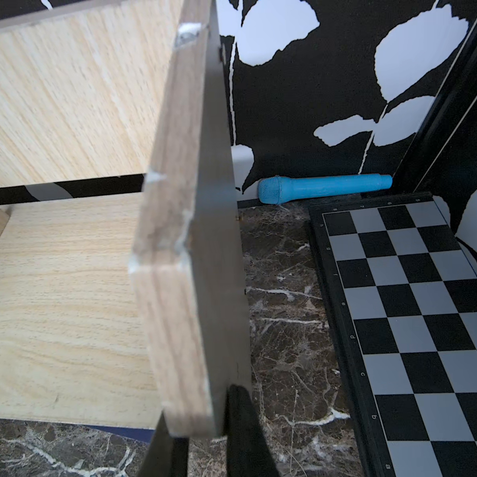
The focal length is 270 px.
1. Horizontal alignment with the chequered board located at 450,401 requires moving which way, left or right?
right
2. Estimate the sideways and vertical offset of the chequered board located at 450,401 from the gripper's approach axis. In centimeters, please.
25.9cm to the right; 17.6cm down
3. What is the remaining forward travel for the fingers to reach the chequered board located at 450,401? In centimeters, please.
approximately 12.2cm
